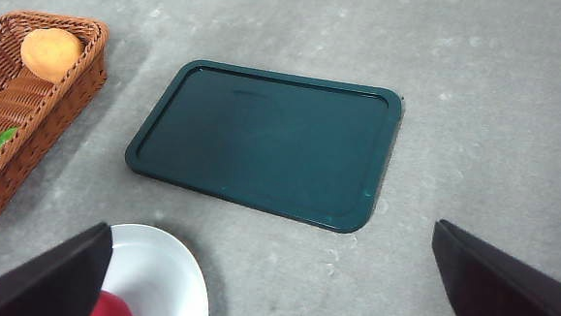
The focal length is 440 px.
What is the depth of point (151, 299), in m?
0.371
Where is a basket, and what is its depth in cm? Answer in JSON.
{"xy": [0, 95], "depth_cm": 57.3}
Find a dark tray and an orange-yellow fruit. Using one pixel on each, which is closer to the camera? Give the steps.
Dark tray: at (294, 146), depth ≈ 43.2 cm
Orange-yellow fruit: at (49, 49), depth ≈ 50.3 cm
Comparison: 43.2 < 50.3
Closer to the camera: dark tray
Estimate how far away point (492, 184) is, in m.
0.374
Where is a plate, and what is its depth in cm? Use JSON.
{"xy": [153, 272], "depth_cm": 38.2}
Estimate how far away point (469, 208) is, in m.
0.366
